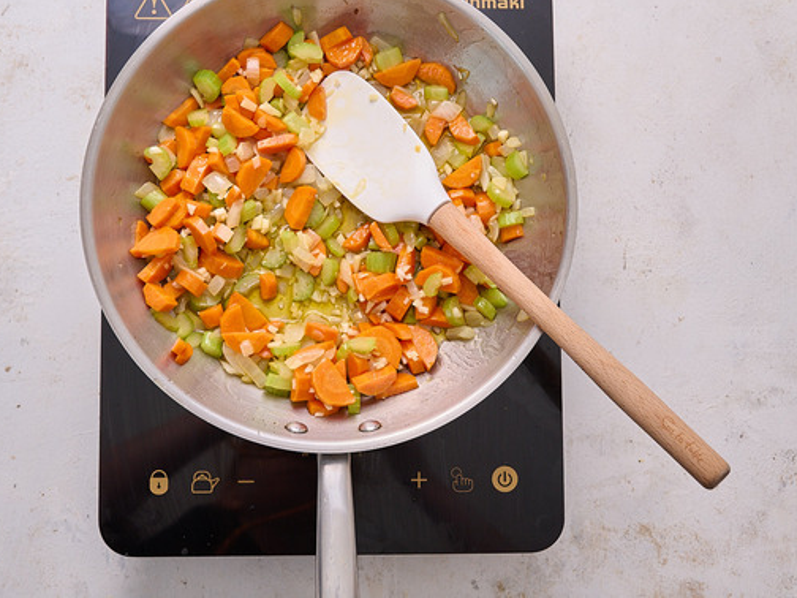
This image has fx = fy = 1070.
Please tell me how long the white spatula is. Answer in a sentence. At its longest, the white spatula measures roughly 13 inches.
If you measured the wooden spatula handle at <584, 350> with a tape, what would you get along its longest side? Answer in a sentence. The longest side of the wooden spatula handle at <584, 350> is approximately 8 inches.
